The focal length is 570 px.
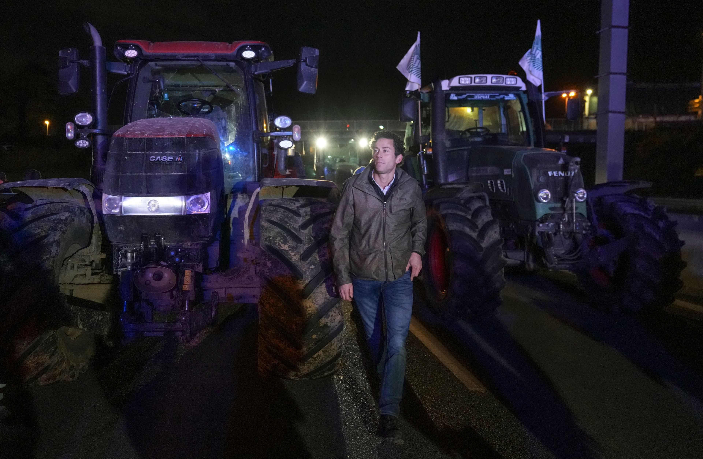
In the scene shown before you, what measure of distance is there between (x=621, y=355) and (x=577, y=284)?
305 centimetres

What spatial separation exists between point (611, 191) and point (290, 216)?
14.0 feet

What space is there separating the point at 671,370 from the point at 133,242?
4365 millimetres

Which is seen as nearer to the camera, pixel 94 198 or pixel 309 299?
pixel 309 299

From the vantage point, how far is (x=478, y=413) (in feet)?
12.9

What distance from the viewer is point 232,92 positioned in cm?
581

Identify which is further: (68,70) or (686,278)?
(686,278)

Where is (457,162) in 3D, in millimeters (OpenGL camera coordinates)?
(1464, 920, -7879)

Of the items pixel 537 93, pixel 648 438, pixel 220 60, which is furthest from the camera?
pixel 537 93

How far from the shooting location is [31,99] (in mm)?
47438

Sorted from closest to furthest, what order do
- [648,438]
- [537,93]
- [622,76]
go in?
[648,438] → [537,93] → [622,76]

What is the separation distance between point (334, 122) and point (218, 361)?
42957 millimetres

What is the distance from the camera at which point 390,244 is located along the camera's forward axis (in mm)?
3725

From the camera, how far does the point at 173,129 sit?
14.3 ft

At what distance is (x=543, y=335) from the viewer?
18.7ft

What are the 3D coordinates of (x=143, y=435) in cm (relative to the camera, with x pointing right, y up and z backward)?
(-132, -131, -365)

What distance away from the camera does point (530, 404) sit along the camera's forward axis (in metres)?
4.08

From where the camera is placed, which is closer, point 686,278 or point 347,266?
point 347,266

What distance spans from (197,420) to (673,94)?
56.4 meters

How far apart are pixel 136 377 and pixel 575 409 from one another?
11.0 ft

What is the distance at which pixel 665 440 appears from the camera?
3.52 m

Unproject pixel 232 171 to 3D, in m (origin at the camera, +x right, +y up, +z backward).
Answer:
(-1.18, 0.58, -5.66)

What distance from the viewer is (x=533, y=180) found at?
6.33 metres
